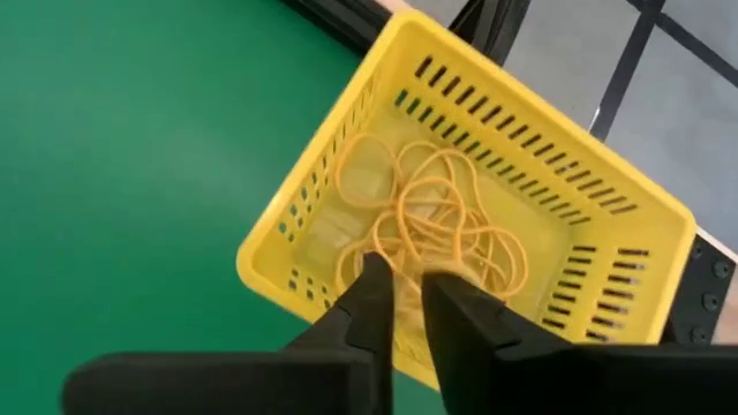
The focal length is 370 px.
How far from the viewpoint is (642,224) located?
0.553 feet

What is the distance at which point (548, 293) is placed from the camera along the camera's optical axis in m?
0.191

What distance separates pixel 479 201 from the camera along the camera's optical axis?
193 millimetres

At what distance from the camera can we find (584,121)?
1277 mm

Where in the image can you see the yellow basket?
(334, 161)

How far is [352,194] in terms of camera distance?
0.587 feet

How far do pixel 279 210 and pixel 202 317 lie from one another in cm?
7.9

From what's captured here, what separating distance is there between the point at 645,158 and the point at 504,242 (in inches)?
57.16

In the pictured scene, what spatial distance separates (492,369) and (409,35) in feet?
0.392

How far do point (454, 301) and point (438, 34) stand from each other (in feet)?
0.333

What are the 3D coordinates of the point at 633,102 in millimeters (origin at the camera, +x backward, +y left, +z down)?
(-1334, -937, -390)

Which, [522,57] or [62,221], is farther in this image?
[522,57]

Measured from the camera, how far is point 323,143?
0.119 metres

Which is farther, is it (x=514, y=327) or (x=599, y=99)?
(x=599, y=99)

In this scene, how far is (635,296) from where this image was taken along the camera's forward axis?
15.9 cm

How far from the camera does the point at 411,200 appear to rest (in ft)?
0.603

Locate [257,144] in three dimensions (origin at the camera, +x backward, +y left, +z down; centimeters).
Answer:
(-17.4, 5.4, -3.0)

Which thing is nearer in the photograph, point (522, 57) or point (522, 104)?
point (522, 104)
